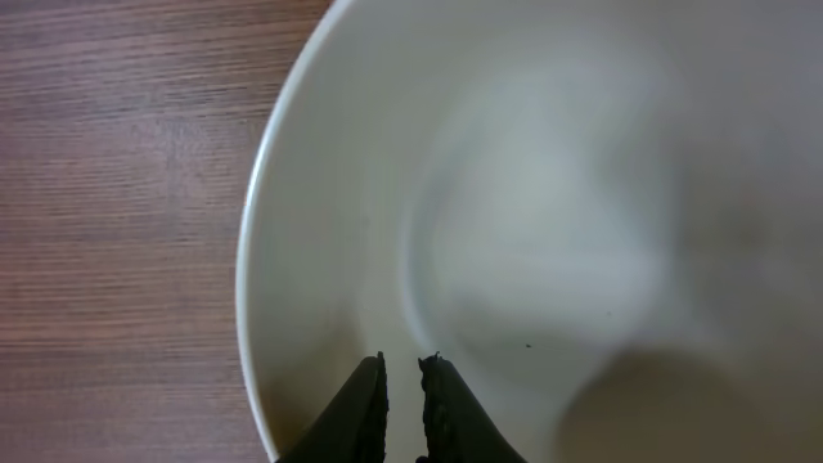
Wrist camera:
**Question:** The bowl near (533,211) — how far ahead of the fingertips along the approach axis?
[1] 4.3 cm
[2] 6.1 cm
**Answer:** 2

**Question:** In tool terms, how much left/right and up/down until the tool tip points at the bowl?
[1] right 4.2 cm, up 1.6 cm
[2] left 4.2 cm, up 1.6 cm
**Answer:** 1

